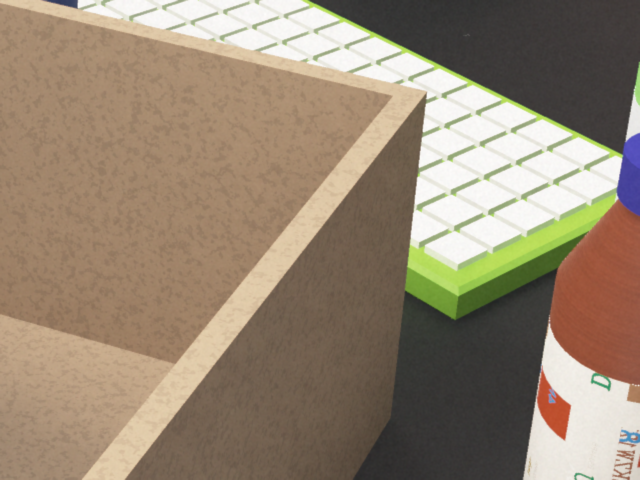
How far does pixel (249, 234) lie from the point of view of this shot? Answer in a sentence.

The depth is 62.4 cm.

Straight-line distance, pixel (249, 234) to pixel (201, 228)? Tell me briefly.

Roughly 1.7 cm.

Quick one: depth of pixel (301, 182)? Answer in a sentence.

That's 60.8 cm.

Depth reading at pixel (201, 228)? Tell me briefly.

63.0 cm, roughly.

Which has the larger depth value, pixel (26, 300) or pixel (581, 450)? Answer in a sentence.

Pixel (26, 300) is the more distant one.

Along the viewing direction, how far away is pixel (122, 3)? Answer in a sentence.

Its depth is about 86.9 cm.

